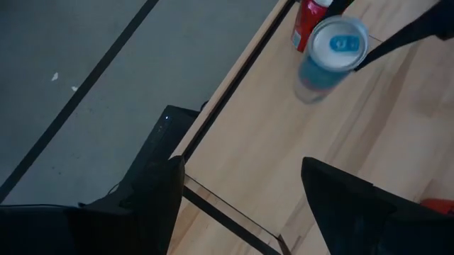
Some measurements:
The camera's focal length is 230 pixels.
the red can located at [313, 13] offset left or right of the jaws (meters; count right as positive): 0.11
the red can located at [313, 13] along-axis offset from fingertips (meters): 0.27
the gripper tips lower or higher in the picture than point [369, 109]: lower
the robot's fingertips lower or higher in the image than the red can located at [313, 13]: lower
